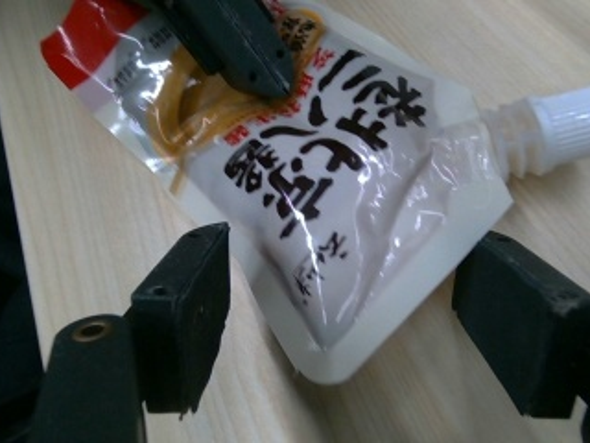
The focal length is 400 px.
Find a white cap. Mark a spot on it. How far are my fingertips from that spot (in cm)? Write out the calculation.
Where the fingertips would meet: pixel (335, 244), depth ≈ 11.2 cm
White cap: pixel (576, 115), depth ≈ 10.1 cm
Ahead = object depth - fingertip depth = 10.1 - 11.2 = -1.1 cm
Right of the fingertips ≈ 6.0 cm
Down from the fingertips ≈ -3.3 cm
Total distance = √(ahead² + right² + down²) = √((-1.1)² + 6.0² + (-3.3)²) = 6.9 cm
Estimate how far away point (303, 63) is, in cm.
12.7
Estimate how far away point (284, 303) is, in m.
0.101
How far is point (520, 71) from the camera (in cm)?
12.5
